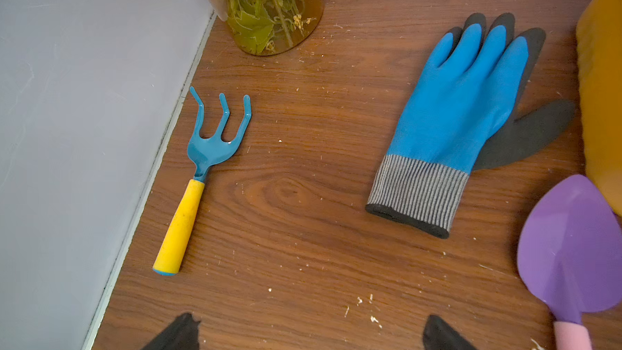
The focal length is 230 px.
claw tip to the pink handle distance: 219 millimetres
claw tip to the purple-bladed shovel distance: 241 millimetres
claw tip to the blue fabric glove at (460, 105) distance: 247 millimetres
